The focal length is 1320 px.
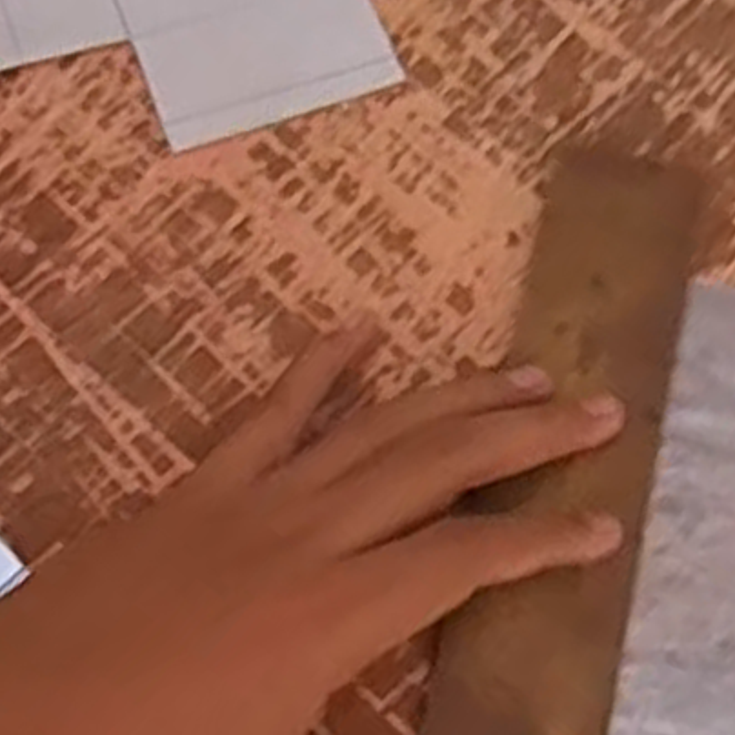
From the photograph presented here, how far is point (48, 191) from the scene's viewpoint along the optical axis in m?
0.418

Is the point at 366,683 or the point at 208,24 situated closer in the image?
the point at 366,683

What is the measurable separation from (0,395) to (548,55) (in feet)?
0.682

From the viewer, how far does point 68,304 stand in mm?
404

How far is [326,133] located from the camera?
0.425 meters

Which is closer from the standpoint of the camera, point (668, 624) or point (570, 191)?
point (668, 624)

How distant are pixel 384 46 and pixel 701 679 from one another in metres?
0.222

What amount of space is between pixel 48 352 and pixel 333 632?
0.435 ft

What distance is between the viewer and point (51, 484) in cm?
38.5

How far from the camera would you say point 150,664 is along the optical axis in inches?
12.61

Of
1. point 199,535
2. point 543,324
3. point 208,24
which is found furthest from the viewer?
point 208,24

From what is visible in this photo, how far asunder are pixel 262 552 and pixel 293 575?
11 mm

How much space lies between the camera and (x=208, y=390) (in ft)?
1.297

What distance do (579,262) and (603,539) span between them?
0.298ft

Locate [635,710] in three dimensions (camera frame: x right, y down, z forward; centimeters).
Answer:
(7.2, 9.1, 36.1)

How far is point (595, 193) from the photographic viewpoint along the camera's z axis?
1.365 feet

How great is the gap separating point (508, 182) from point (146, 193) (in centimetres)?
11.5

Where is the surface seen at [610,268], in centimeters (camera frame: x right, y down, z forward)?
(7.5, -3.0, 40.3)

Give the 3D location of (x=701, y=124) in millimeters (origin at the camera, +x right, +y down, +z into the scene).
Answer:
(110, -80, 429)

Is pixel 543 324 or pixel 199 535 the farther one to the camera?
pixel 543 324

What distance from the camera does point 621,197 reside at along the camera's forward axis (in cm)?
41.6

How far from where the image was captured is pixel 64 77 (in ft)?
1.413

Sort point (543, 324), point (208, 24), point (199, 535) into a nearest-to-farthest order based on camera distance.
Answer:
point (199, 535) < point (543, 324) < point (208, 24)
